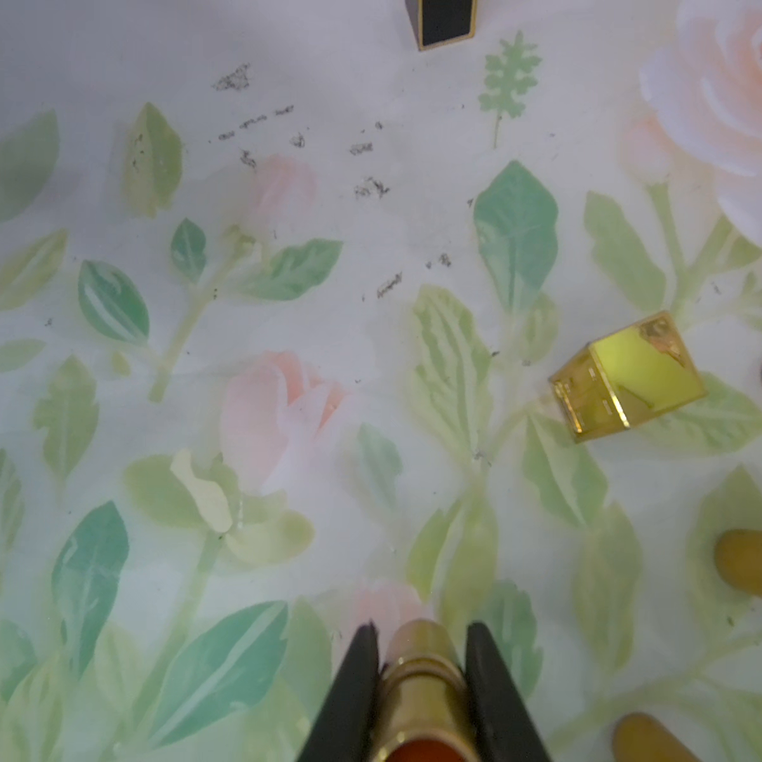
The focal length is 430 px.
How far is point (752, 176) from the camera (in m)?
0.155
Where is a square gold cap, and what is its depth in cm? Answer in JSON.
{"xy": [632, 376], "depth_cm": 10.6}
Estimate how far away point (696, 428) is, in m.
0.141
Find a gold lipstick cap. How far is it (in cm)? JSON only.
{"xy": [420, 728], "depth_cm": 6.3}
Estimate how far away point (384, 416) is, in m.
0.143
